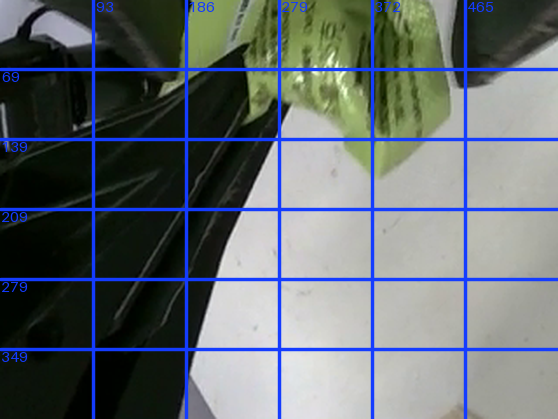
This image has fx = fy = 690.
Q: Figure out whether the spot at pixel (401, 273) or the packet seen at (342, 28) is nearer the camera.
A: The packet seen at (342, 28).
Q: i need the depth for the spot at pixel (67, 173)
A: 18.0 centimetres.
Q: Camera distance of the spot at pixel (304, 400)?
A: 53.1 centimetres.
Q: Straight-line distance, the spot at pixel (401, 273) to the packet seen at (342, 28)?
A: 28.9 centimetres.
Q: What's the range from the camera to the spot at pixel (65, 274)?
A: 16.5 centimetres.
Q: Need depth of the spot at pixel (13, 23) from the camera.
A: 75.2 centimetres.
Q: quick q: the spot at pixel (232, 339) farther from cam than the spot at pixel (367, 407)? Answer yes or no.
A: Yes.
